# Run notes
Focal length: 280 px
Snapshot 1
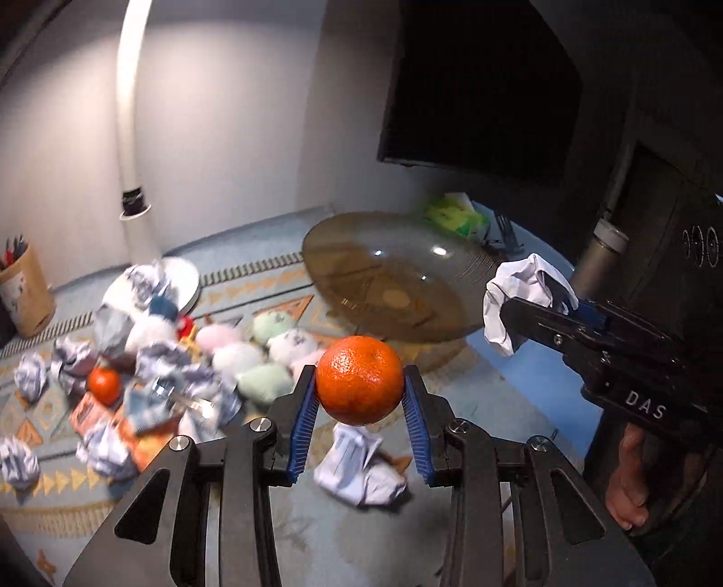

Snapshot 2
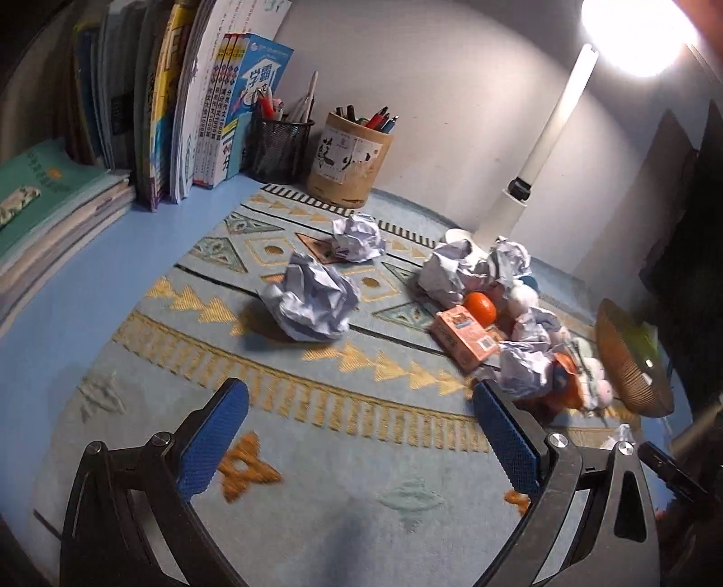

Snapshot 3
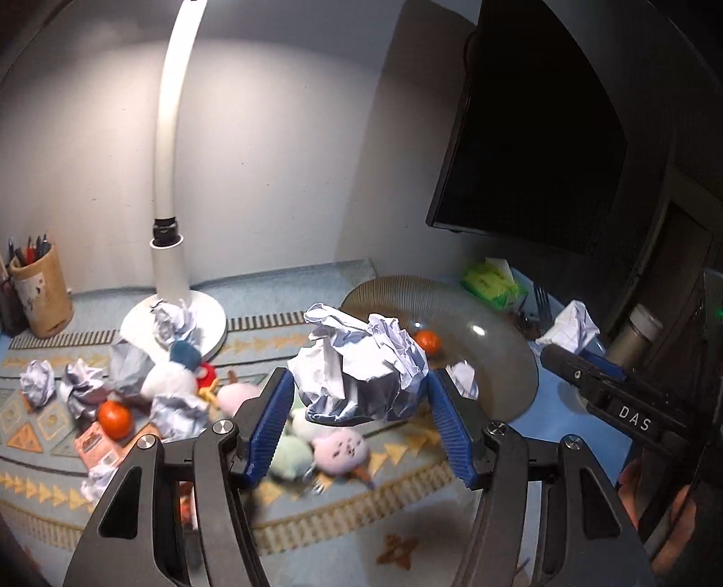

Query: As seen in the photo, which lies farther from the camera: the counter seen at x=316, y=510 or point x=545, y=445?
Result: The counter seen at x=316, y=510
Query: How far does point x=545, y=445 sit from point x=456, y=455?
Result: 29mm
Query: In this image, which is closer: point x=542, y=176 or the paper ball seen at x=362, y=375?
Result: The paper ball seen at x=362, y=375
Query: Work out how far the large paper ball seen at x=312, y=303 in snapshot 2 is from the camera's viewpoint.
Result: 176mm
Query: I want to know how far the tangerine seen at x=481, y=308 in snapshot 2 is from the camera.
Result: 255mm
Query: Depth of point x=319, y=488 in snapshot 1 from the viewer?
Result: 187mm
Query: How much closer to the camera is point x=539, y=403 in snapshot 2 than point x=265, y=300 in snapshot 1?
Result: 125mm
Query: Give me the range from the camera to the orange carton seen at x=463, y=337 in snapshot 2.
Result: 227mm
